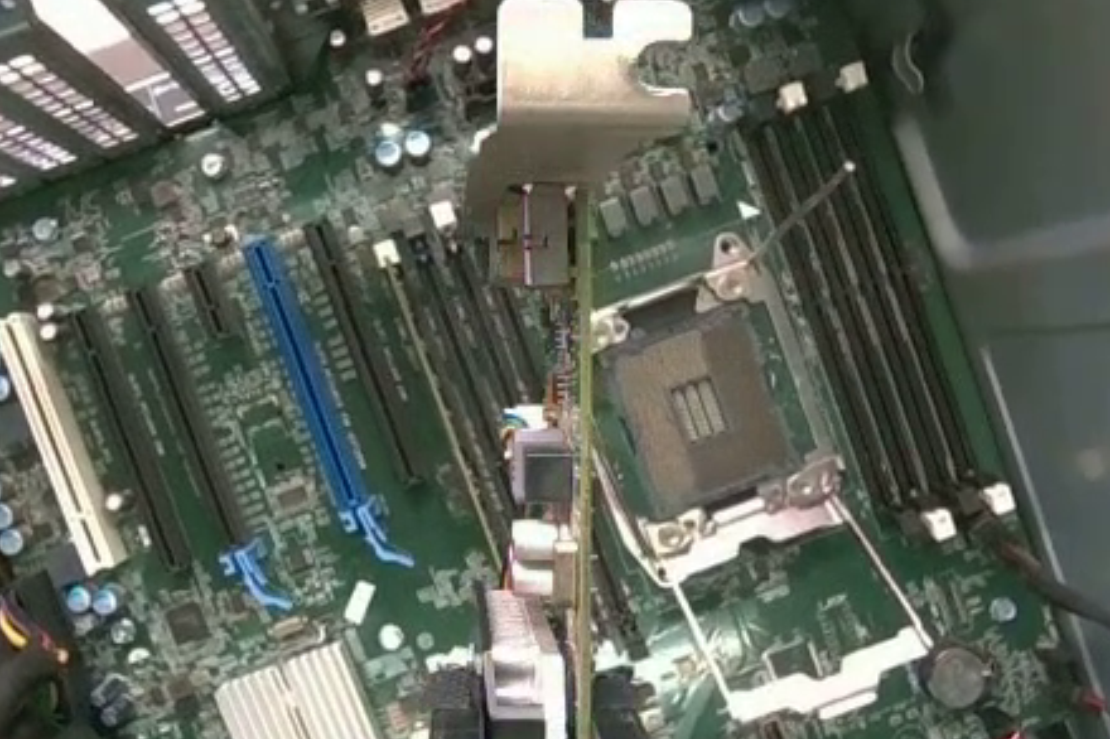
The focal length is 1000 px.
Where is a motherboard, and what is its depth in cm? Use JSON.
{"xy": [251, 389], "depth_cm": 32.5}
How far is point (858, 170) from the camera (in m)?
0.324
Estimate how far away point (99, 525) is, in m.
0.312
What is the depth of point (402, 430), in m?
0.318
